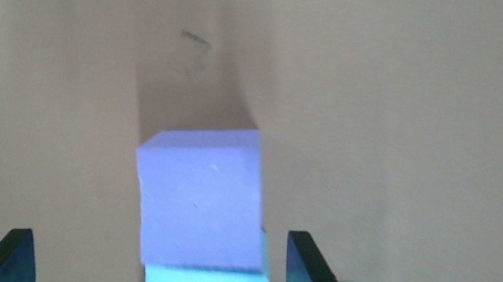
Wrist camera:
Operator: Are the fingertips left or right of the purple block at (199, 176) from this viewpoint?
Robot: Left
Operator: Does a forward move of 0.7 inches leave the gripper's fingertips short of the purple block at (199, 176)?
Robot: Yes
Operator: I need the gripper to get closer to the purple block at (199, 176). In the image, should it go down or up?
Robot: Up
